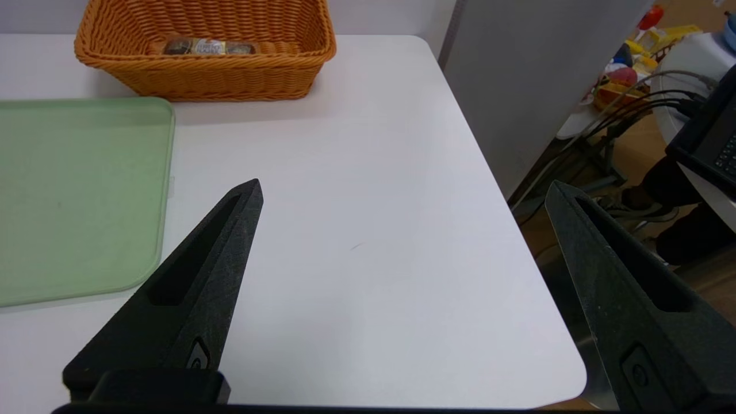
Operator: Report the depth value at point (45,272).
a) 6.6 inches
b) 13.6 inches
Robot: b
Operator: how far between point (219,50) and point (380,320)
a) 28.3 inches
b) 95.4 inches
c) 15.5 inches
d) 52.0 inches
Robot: c
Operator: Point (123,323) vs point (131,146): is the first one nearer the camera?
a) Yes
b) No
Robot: a
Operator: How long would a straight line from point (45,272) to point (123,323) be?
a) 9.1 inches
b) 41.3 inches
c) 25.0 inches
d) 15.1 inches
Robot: d
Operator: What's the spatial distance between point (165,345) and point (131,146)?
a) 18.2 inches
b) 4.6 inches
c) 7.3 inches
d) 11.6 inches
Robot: a
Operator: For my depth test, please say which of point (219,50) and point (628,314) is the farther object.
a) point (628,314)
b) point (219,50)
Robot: b
